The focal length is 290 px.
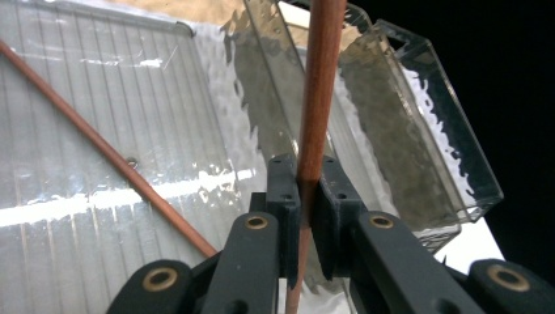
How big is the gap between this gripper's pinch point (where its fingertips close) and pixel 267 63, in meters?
0.10

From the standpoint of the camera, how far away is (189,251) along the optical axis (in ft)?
0.62

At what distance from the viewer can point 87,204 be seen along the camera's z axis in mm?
162

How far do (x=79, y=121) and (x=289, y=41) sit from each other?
15.2 cm

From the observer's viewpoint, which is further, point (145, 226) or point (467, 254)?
point (467, 254)

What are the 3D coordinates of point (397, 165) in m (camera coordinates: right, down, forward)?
(0.137, 0.009, 0.323)

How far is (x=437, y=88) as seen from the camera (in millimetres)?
440

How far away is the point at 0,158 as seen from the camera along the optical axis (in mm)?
147

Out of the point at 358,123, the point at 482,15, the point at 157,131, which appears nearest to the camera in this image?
the point at 157,131

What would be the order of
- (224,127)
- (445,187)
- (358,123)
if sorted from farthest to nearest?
(358,123), (445,187), (224,127)

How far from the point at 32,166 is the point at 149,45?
0.12m

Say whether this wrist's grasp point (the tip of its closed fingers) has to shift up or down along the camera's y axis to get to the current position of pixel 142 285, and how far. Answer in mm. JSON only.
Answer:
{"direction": "down", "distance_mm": 17}

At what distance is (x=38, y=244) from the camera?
5.66 inches

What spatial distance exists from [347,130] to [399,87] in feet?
0.25

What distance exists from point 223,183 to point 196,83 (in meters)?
0.09

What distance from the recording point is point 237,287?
5.1 centimetres

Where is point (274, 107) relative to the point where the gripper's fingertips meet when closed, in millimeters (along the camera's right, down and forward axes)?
(-12, -40, 73)

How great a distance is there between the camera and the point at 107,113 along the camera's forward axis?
18.8 centimetres

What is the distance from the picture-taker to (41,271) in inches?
5.54

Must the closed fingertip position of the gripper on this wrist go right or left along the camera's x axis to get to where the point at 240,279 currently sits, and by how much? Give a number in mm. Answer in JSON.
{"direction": "left", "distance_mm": 17}

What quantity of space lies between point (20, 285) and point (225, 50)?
0.19m

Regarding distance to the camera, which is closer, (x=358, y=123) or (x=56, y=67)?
(x=56, y=67)

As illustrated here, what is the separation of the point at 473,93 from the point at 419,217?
87.3cm

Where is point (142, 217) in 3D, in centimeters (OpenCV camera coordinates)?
(-8.5, 3.8, 17.7)

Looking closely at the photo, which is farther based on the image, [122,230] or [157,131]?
[157,131]

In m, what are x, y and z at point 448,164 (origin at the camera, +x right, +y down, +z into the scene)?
(0.265, 0.011, 0.438)

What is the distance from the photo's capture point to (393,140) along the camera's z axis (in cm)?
32.3
